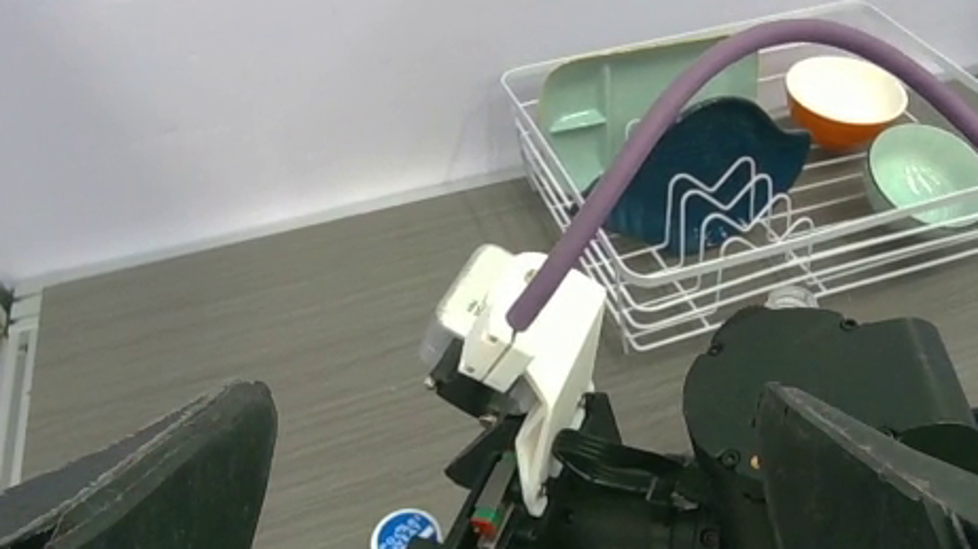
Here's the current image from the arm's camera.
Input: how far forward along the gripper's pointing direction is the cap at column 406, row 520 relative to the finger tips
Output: 6.6 cm
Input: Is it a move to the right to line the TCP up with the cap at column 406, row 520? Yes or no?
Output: no
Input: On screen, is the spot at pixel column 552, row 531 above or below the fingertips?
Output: below
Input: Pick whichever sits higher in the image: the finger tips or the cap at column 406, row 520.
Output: the finger tips
